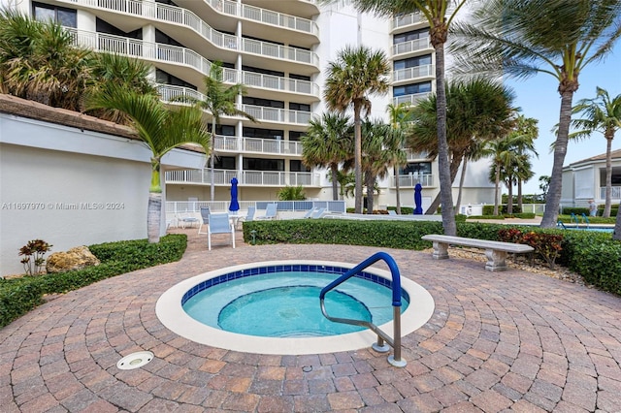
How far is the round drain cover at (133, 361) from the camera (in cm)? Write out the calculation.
Opposite edges: (116, 365), (154, 355)
Physical size ≈ 34.4 cm
Size in pixels = √((154 - 116)² + (365 - 355)²) = 39 px
Focal length ≈ 270 px
Distance = focal length · physical size / size in pixels = 270 · 34.4 / 39 = 238.2 cm
